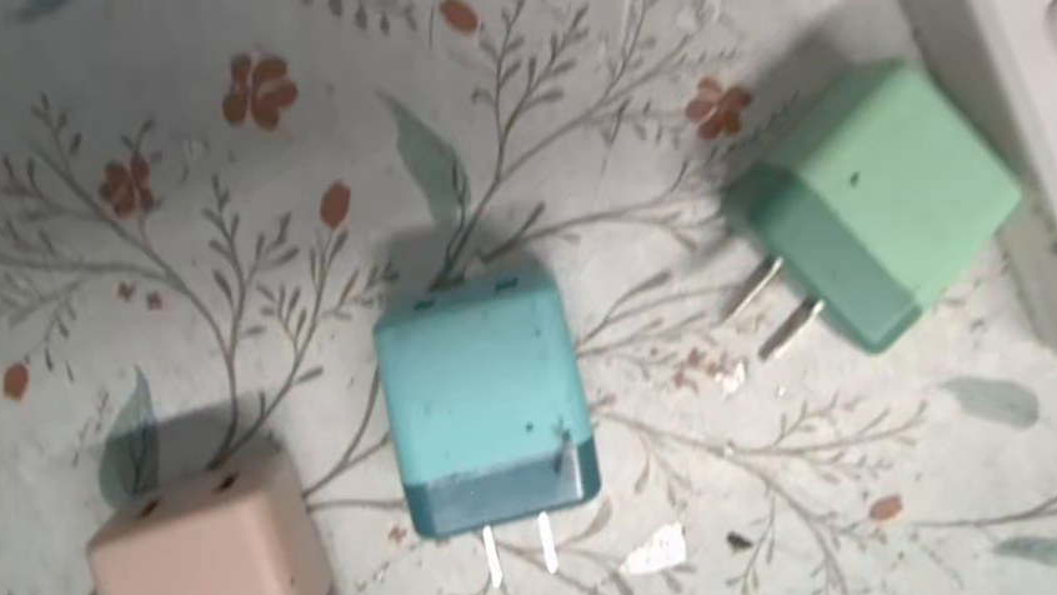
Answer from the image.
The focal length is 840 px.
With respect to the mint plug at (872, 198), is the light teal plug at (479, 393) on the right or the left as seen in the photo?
left
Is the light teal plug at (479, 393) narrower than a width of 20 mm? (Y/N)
N
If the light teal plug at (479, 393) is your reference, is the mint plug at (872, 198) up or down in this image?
up
